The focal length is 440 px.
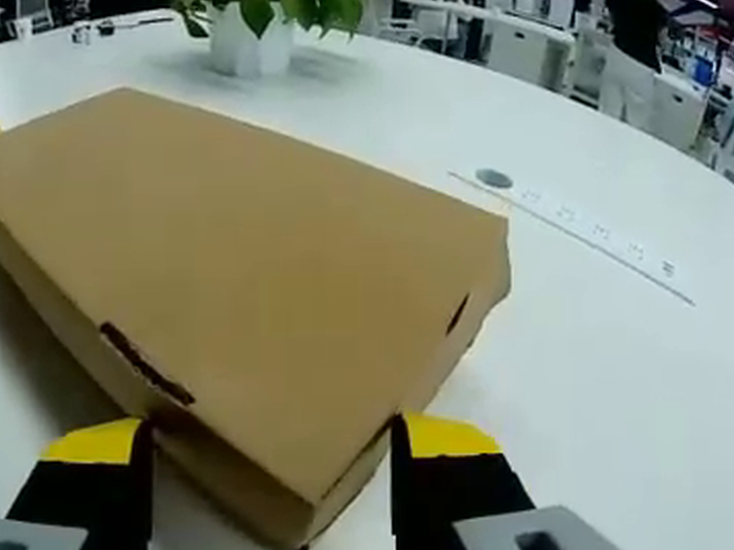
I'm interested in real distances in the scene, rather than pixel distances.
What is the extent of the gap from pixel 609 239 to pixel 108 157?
42.7cm

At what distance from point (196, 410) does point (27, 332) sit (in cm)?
18.9

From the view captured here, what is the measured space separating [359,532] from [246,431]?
0.345 ft

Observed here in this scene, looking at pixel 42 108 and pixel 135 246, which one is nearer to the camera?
pixel 135 246

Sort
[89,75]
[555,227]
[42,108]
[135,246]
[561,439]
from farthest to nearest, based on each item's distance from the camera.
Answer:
[89,75] → [42,108] → [555,227] → [561,439] → [135,246]

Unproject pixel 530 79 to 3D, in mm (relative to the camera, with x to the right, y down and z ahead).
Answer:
(1216, -1304, 2686)

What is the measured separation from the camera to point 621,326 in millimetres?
292

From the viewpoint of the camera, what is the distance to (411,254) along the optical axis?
0.518 ft

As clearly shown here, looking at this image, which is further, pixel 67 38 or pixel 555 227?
pixel 67 38

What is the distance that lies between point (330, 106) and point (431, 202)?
1.381ft

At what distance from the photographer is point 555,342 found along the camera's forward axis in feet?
0.89

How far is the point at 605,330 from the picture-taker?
287mm

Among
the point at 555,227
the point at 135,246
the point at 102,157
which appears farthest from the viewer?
the point at 555,227

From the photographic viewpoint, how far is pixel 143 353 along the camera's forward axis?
10.7 centimetres

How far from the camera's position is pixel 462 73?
83.4 cm

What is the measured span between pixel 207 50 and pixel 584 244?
31.22 inches

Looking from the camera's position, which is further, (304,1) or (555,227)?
(304,1)

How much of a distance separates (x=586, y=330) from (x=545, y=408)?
0.276ft

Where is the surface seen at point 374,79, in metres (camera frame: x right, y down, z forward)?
(0.023, -0.328, 0.687)

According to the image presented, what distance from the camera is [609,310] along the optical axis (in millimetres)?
305

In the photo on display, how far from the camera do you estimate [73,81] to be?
1.894ft

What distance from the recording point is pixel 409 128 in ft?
1.70

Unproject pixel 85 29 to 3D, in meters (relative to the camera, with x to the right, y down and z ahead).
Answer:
(-0.724, -0.659, 0.843)
